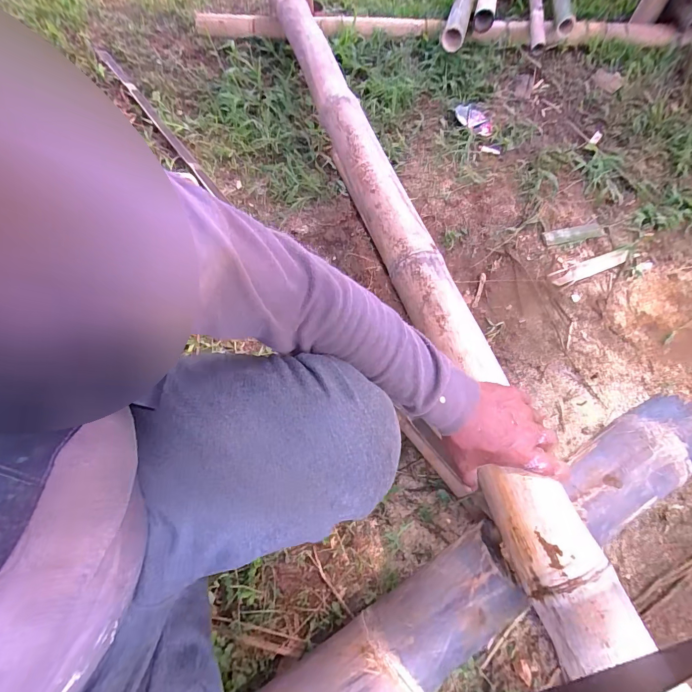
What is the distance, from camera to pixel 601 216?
883mm

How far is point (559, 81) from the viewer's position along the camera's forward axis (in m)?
1.161

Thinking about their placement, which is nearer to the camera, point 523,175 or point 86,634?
point 86,634

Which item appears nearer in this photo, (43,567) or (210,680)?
(43,567)

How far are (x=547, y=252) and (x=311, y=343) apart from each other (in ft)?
2.386

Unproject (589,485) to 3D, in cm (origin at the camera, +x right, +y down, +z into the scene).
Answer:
(29.8, 17.1, 44.9)

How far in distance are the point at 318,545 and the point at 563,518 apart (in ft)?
1.138

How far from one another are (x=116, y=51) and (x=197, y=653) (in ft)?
5.564

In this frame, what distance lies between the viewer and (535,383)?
0.688 metres

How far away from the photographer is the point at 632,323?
0.749 meters

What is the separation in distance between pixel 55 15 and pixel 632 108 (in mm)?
2003

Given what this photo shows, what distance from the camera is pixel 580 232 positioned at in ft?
2.815

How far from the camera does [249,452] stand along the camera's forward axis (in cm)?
27.3

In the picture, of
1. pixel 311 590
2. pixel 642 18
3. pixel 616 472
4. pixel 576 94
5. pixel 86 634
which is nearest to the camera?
pixel 86 634

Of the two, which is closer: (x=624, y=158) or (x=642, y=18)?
(x=624, y=158)

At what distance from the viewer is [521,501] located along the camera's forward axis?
38.4cm

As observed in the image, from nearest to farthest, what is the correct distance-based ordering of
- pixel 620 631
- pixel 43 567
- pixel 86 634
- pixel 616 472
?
pixel 43 567 < pixel 86 634 < pixel 620 631 < pixel 616 472

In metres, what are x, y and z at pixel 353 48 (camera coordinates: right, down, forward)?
(0.022, -0.923, 1.140)

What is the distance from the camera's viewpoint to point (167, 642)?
368 mm

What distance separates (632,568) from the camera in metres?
0.549

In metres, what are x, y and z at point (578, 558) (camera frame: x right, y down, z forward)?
(0.223, 0.203, 0.352)

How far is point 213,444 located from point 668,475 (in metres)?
0.534

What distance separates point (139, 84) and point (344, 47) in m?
0.681
